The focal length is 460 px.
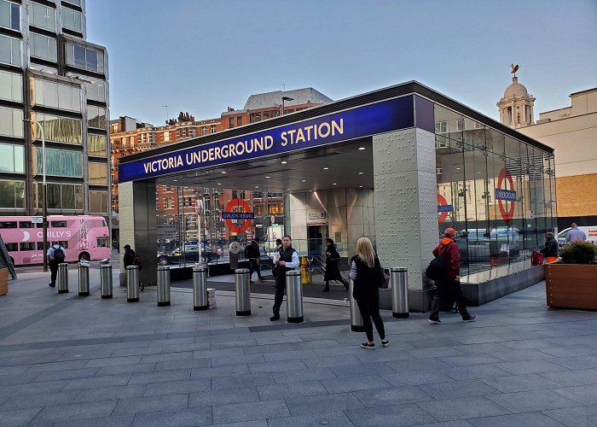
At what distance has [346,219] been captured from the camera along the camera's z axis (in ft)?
89.8

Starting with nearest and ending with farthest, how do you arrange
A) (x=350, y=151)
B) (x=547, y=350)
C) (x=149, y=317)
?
(x=547, y=350), (x=149, y=317), (x=350, y=151)

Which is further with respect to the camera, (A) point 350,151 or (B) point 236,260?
(B) point 236,260

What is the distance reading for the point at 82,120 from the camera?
52344 millimetres

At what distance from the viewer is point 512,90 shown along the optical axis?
76.8 meters

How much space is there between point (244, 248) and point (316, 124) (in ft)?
37.6

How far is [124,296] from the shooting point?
49.2 feet

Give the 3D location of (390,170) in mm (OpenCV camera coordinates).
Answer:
(2094, -983, 10477)

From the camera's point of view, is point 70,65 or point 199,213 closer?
point 199,213

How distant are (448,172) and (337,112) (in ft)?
10.9

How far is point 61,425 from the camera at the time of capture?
15.4ft

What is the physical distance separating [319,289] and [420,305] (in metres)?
5.76

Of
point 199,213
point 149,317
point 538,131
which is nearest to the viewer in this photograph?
point 149,317

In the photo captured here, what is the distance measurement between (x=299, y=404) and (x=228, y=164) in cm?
1047

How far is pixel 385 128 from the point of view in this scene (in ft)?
34.6

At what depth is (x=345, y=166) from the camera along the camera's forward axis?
17703 mm

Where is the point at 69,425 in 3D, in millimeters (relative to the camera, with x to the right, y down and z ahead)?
(-2345, 2171, 4699)

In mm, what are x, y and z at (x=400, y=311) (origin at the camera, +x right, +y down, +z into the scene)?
(2124, 2035, 9562)

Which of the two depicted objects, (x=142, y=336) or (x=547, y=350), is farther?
(x=142, y=336)

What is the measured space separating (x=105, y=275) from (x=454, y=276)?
11.1 meters

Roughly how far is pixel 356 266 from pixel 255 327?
3.19 m

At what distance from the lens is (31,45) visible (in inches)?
2012

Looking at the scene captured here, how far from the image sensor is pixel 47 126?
49.0m
